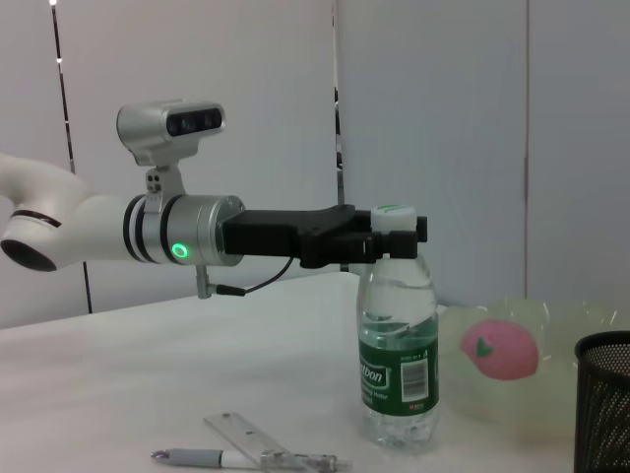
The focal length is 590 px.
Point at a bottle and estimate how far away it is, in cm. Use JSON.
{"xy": [397, 307], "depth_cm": 43.0}
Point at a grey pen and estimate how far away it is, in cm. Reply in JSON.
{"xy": [178, 457], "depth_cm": 44.8}
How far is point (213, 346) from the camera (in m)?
0.69
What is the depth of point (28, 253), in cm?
53.2
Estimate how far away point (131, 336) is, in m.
0.73
